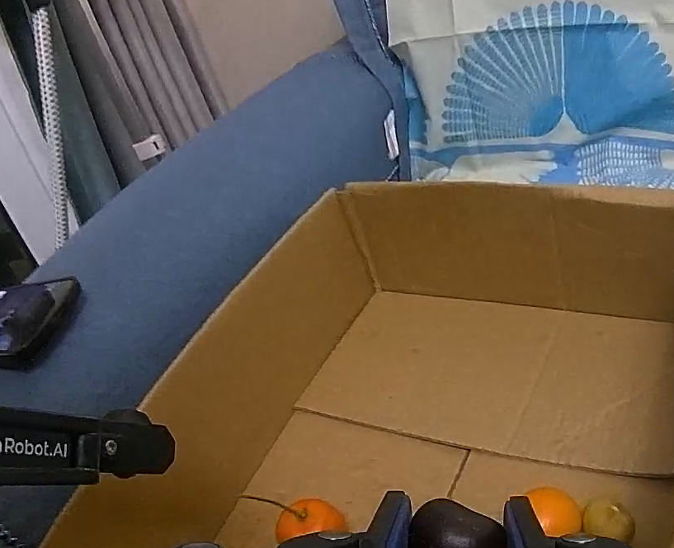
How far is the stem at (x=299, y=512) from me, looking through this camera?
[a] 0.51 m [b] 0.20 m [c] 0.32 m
c
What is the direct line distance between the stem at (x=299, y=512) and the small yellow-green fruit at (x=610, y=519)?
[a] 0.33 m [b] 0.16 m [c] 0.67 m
b
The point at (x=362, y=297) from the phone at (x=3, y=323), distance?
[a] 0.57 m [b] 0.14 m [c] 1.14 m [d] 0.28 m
d
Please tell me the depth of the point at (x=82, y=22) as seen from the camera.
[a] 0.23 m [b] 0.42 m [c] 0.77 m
c
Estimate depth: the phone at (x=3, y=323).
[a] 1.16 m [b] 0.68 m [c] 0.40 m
c
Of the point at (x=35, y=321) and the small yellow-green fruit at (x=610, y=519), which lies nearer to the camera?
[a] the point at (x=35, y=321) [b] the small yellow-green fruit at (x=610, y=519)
b
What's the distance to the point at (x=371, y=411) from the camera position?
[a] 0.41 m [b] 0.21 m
a
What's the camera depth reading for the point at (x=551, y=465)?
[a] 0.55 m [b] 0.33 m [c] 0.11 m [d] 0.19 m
b
